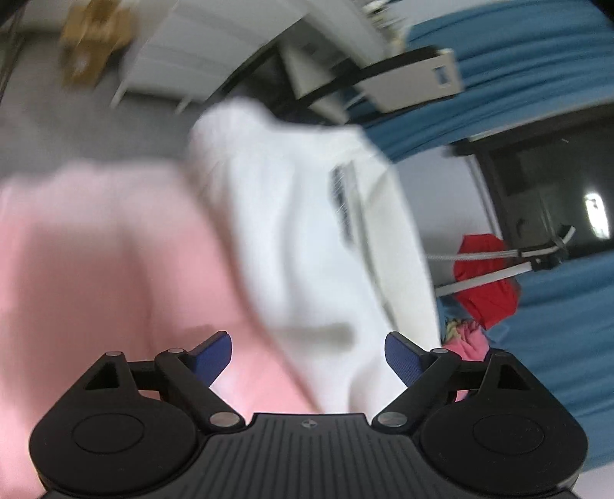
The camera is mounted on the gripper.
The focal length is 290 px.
what's the real distance pixel (476, 109) to pixel (250, 66)
Answer in millimetres.

Roughly 1262 mm

what's the real distance pixel (501, 317) to pixel (365, 81)
Answer in millimetres.

Roughly 1186 mm

what's the real distance pixel (524, 222) to pixel (487, 306)
Answer in millimetres.

Roughly 659 mm

Which lies at a shorter distance from the camera: pixel (250, 66) or pixel (365, 81)?

Pixel (365, 81)

What's the z-distance of pixel (524, 222) from the camera (millimetres)?

Roughly 1344 mm

Can you tell if pixel (487, 306) is more than 700 mm away from the camera? Yes or no?

Yes

Is the camera more than 2200 mm away from pixel (476, 109)? Yes or no?

No

